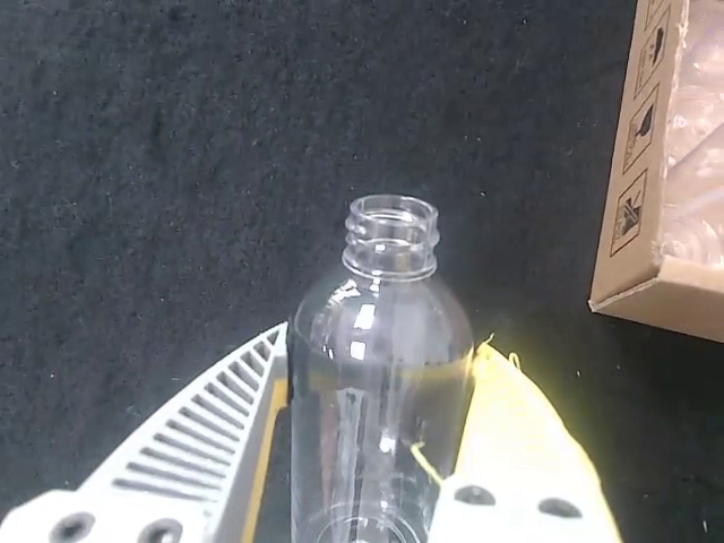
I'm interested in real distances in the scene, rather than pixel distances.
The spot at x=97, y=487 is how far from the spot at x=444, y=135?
0.181 m.

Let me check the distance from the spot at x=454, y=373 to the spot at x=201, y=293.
0.122 m.

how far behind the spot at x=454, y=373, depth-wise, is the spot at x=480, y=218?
0.093 m.

